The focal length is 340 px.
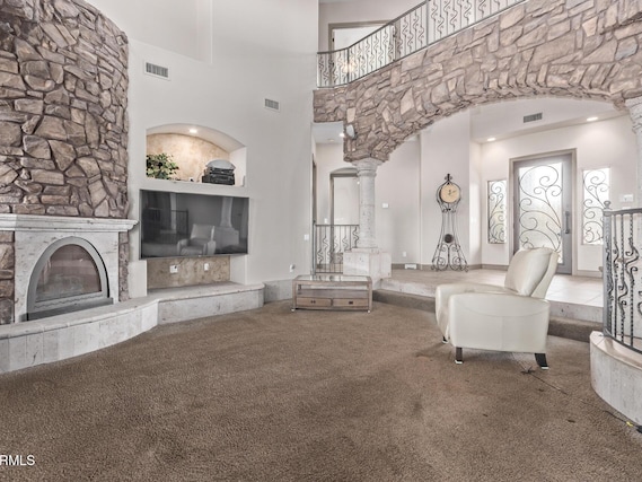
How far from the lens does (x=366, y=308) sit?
4.91 m

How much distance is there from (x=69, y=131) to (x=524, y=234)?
775 cm

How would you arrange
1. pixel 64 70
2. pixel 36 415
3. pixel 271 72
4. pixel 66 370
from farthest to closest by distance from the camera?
pixel 271 72
pixel 64 70
pixel 66 370
pixel 36 415

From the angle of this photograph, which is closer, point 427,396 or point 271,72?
point 427,396

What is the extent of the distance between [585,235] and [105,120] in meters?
7.84

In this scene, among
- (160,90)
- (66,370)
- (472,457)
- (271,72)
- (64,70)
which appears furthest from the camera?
(271,72)

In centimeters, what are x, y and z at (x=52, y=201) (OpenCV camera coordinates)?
(-272, -40, 335)

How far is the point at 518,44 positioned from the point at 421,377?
3822mm

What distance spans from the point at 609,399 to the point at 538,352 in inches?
24.0

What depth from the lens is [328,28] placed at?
766cm

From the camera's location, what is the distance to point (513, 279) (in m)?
3.30

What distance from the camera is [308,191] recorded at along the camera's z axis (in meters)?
6.17

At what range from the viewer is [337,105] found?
20.2ft

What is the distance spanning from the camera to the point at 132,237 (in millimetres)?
4278

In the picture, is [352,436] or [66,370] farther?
[66,370]

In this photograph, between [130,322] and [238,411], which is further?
[130,322]

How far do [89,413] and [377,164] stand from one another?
5379 mm

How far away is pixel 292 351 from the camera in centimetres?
323

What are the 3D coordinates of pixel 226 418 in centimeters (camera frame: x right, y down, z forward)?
(-57, 107, 202)

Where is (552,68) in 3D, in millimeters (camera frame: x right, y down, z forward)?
(2453, -1833, 3608)

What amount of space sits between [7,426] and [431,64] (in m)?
5.69

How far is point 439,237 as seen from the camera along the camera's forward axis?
745cm

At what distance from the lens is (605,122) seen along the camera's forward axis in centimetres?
603
